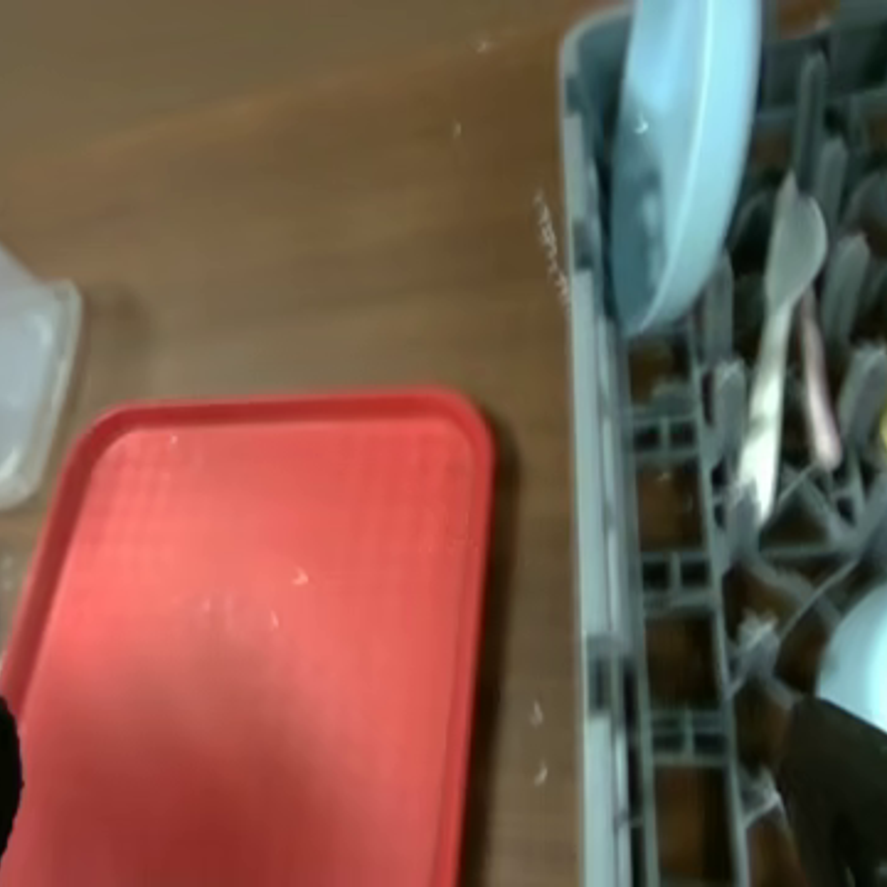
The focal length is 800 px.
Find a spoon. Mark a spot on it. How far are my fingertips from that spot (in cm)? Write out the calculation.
Where the fingertips would meet: at (397, 734), depth ~ 9.5 cm
Spoon: at (797, 242), depth ~ 36.9 cm
Forward = object depth - fingertip depth = 36.9 - 9.5 = 27.4 cm
Right of the fingertips ~ 18.5 cm
Down from the fingertips ~ -12.7 cm
Distance = sqrt(forward**2 + right**2 + down**2) = sqrt(27.4**2 + 18.5**2 + (-12.7)**2) = 35.4 cm
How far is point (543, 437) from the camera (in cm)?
43.5
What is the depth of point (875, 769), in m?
0.08
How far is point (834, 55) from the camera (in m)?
0.42
